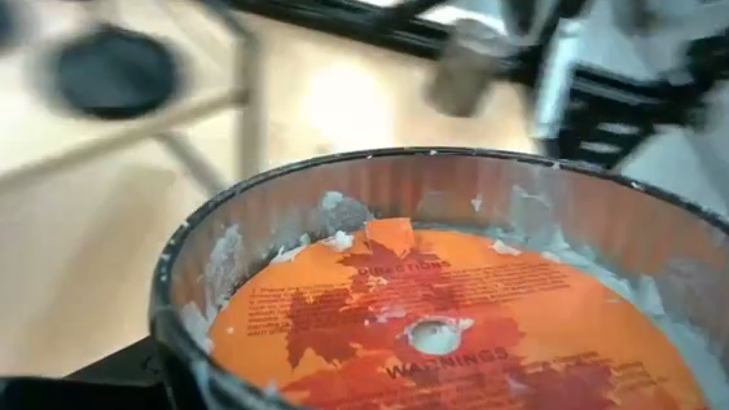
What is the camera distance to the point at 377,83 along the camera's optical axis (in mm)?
528

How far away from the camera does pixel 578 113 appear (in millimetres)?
621

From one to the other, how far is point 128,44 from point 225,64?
5.4cm

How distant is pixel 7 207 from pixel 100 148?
18.8 centimetres

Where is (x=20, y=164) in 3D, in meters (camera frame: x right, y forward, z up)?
(-0.150, 0.185, 0.017)

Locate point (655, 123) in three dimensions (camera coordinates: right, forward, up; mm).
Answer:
(444, 623, 125)

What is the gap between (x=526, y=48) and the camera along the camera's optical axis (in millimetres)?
578

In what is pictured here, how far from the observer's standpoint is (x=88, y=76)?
0.678ft

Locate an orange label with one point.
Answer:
[438,322]

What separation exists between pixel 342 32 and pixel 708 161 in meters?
2.430

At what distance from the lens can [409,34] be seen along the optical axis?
0.580m

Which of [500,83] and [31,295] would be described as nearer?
[31,295]

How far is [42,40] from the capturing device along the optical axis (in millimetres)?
234

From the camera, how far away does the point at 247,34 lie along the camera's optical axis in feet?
0.747

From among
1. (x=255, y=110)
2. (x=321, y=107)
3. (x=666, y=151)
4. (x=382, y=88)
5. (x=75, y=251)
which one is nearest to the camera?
(x=255, y=110)

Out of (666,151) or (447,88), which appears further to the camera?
(666,151)

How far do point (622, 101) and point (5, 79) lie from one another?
0.687 meters

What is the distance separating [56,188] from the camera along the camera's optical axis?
343 millimetres
